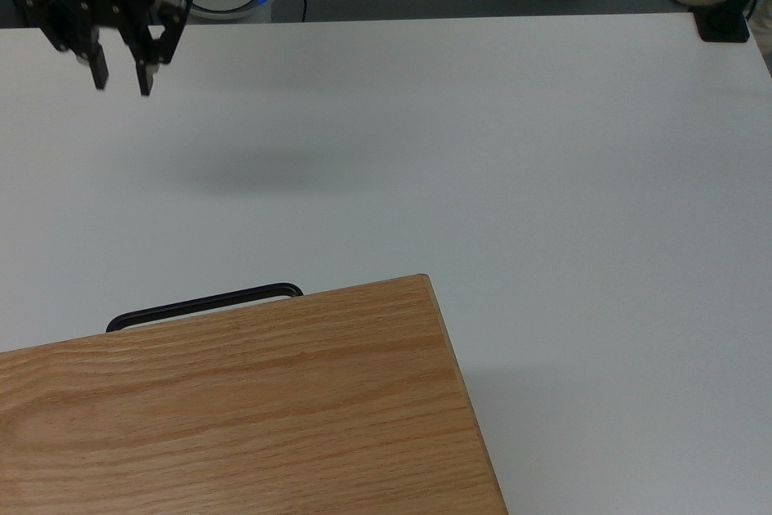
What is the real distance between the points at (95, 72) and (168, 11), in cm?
10.2
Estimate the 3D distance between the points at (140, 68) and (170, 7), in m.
0.070
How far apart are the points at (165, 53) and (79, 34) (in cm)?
7.1
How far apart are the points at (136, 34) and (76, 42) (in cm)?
6.3
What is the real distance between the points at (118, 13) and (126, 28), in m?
0.017
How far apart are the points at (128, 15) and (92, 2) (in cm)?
2.9
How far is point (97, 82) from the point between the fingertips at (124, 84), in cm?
2.5
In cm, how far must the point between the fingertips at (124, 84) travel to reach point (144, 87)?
2.7
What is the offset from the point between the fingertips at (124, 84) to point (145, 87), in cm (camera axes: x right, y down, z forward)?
2.2, 0.7, -1.5
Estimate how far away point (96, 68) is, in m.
0.642
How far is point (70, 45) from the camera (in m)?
0.629
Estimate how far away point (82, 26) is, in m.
0.595
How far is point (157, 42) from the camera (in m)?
0.624
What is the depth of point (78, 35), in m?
0.605
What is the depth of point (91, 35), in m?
0.607
